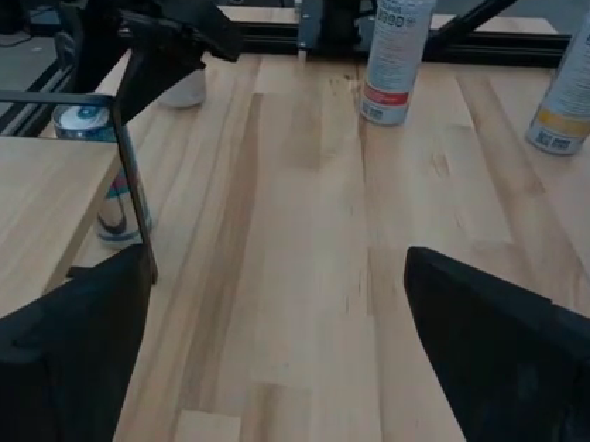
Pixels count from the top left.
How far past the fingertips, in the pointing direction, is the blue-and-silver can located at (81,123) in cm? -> 23.6
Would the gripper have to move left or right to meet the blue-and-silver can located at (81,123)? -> left
